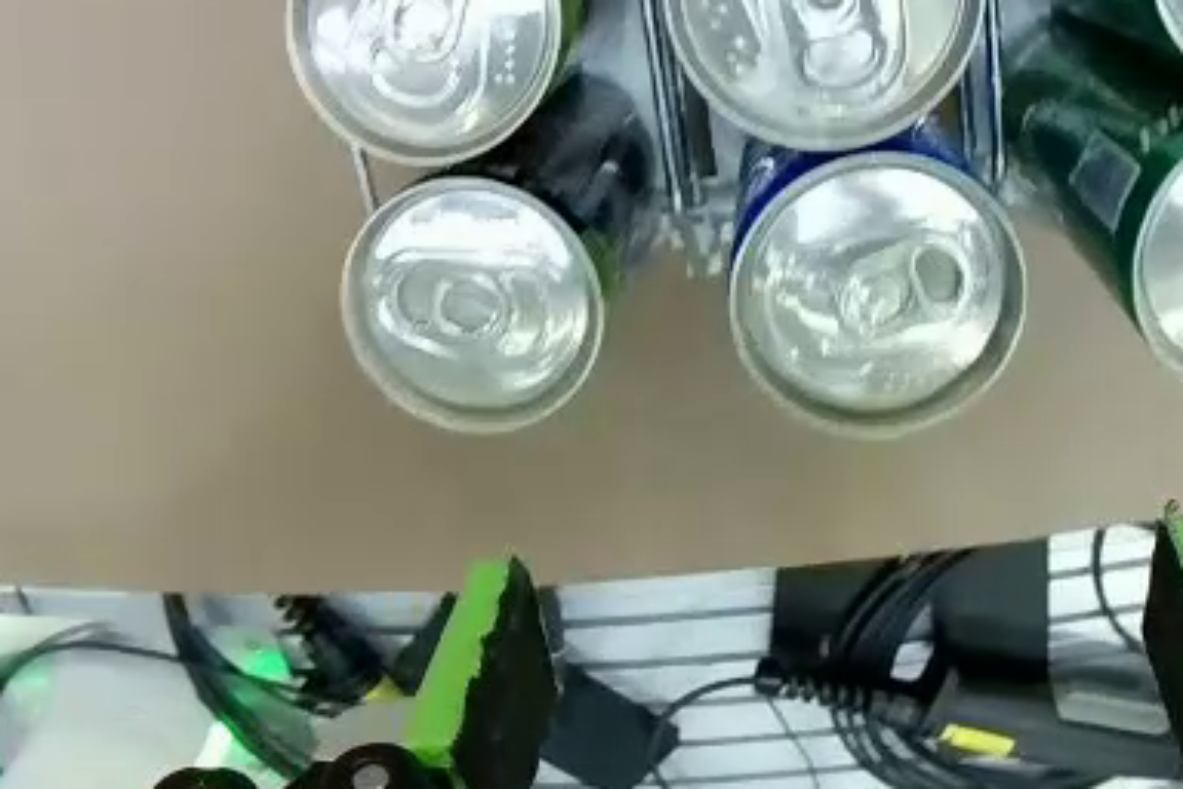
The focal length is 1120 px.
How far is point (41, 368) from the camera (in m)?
0.351
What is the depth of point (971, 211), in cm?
18.5
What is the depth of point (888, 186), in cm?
18.2
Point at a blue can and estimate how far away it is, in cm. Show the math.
Pixel: (879, 275)
Opposite edges: (731, 280), (1024, 280)
Size in pixels = 1024 - 731 = 293 px
Physical size ≈ 5.0 cm
Depth = focal length * physical size / size in pixels = 1120 * 5.0 / 293 = 19.1 cm
